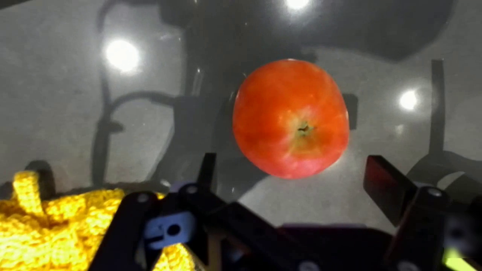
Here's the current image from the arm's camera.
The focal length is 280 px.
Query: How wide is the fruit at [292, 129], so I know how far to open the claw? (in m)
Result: I'd put it at 0.076 metres.
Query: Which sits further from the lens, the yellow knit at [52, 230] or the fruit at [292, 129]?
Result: It's the yellow knit.
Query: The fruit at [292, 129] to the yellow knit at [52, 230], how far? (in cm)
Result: They're about 19.5 centimetres apart.
